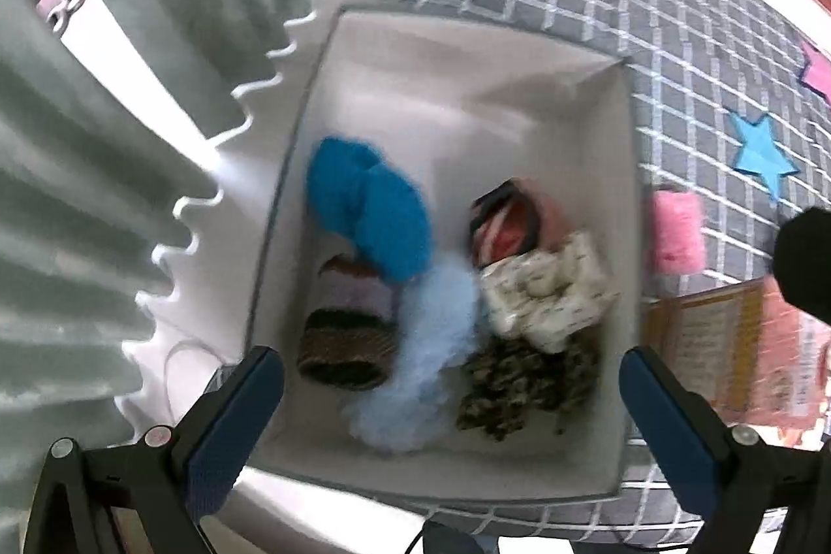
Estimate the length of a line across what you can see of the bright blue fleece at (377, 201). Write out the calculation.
Actual span ≈ 5.1 cm
Edge pixels: (346, 239), (400, 173)
Span in pixels = √((400 − 346)² + (239 − 173)²) = 85 px
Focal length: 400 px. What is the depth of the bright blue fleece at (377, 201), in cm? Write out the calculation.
Distance = focal length × actual span ÷ span in pixels = 400 × 5.1 ÷ 85 = 24.0 cm
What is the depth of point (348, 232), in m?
0.235
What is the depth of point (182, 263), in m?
0.784
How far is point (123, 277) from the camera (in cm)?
60.5
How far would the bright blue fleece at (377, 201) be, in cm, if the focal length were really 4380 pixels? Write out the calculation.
Distance = focal length × actual span ÷ span in pixels = 4380 × 5.1 ÷ 85 = 262.8 cm
